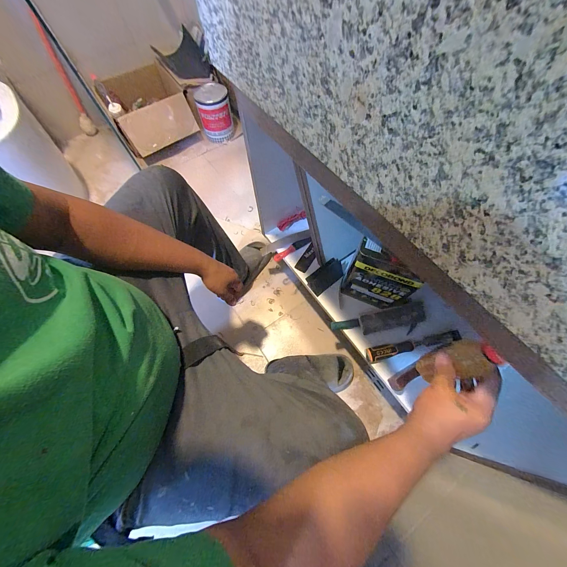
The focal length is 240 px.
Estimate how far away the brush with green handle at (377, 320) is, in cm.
70.1
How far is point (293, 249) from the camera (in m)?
0.816
